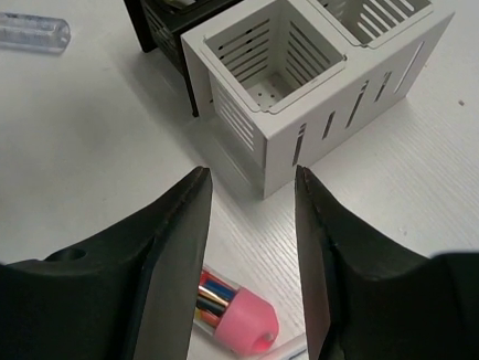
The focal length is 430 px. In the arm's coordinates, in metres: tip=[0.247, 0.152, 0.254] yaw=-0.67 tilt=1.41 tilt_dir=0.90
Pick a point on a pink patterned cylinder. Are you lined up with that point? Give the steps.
Pink patterned cylinder: at (236, 319)
Where the gripper would land if lowered straight down: (254, 293)
Error right in the picture ≈ -0.011 m
Error up in the picture ≈ -0.024 m
Picture right, in the arm's axes = (cos(yaw), sin(yaw)) = (cos(-0.67), sin(-0.67)) = (0.784, -0.621)
Picture up, in the arm's axes = (-sin(yaw), cos(yaw)) = (0.621, 0.784)
Move = error right × picture right + error up × picture up = -0.011 × (0.784, -0.621) + (-0.024) × (0.621, 0.784) = (-0.024, -0.012) m
Target = tip + move = (0.247, 0.152) + (-0.024, -0.012) = (0.223, 0.140) m
Length of the move = √((-0.024)² + (-0.012)²) = 0.027 m
Lined up (within 0.02 m)? 0.027 ≥ 0.02, so no
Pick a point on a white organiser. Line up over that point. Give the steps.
White organiser: at (359, 107)
Where the gripper would land if lowered straight down: (254, 293)
Error right in the picture ≈ 0.087 m
Error up in the picture ≈ 0.140 m
Picture right, in the arm's axes = (cos(yaw), sin(yaw)) = (cos(-0.67), sin(-0.67)) = (0.784, -0.621)
Picture up, in the arm's axes = (-sin(yaw), cos(yaw)) = (0.621, 0.784)
Move = error right × picture right + error up × picture up = 0.087 × (0.784, -0.621) + 0.140 × (0.621, 0.784) = (0.155, 0.056) m
Target = tip + move = (0.247, 0.152) + (0.155, 0.056) = (0.402, 0.208) m
Length of the move = √(0.155² + 0.056²) = 0.165 m
Already lined up (within 0.02 m)? 0.165 ≥ 0.02, so no
